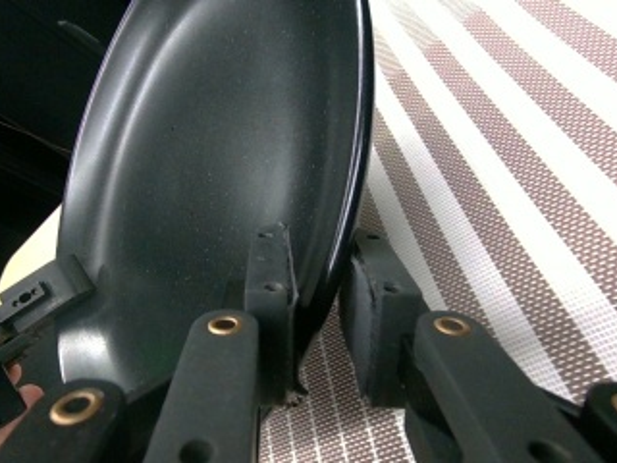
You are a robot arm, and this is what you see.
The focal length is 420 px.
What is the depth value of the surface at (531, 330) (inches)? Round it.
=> 6 in
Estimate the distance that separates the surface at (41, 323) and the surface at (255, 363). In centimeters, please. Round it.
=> 20 cm
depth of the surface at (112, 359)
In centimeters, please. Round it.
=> 19 cm
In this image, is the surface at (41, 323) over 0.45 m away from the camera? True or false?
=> false
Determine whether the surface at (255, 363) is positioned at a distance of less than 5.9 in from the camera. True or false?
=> true
